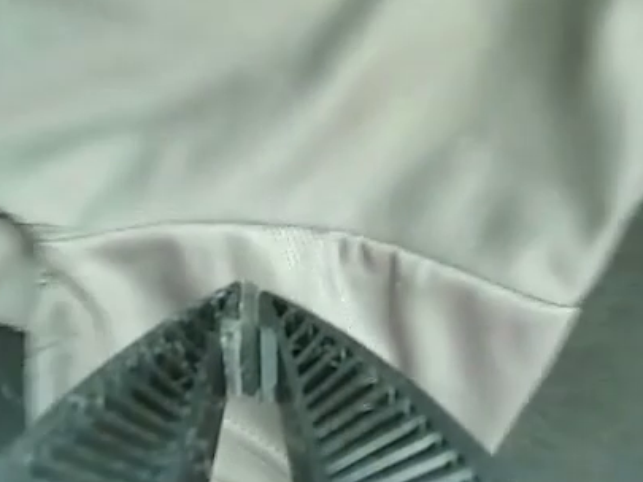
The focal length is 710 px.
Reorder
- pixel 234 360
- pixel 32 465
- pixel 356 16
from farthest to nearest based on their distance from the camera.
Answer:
pixel 356 16 > pixel 234 360 > pixel 32 465

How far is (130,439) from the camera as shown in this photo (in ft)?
0.29

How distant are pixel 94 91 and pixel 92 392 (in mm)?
92

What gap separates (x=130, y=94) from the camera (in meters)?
0.17

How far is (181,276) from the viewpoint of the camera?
0.16 metres

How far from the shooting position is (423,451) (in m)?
0.09

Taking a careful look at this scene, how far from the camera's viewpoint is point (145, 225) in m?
0.16

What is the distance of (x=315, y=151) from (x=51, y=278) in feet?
0.23

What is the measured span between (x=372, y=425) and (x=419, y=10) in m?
0.11

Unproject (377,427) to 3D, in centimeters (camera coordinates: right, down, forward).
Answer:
(0.7, 2.3, 9.2)

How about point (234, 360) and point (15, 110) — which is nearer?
point (234, 360)

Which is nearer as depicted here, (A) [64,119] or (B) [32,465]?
(B) [32,465]

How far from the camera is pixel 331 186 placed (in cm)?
16.4

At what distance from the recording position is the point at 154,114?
166mm

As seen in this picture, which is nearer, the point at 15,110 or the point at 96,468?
the point at 96,468

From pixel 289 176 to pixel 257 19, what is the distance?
3.8 centimetres

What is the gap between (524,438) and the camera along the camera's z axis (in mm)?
215

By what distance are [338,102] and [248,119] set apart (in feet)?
0.07

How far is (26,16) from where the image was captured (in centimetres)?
16.5

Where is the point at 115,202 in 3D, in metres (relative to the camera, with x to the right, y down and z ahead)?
(-0.048, -0.009, 0.165)

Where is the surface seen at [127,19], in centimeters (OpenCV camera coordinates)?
(-4.5, -5.2, 16.4)

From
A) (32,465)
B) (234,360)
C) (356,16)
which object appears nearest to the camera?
(32,465)

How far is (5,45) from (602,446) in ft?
0.64
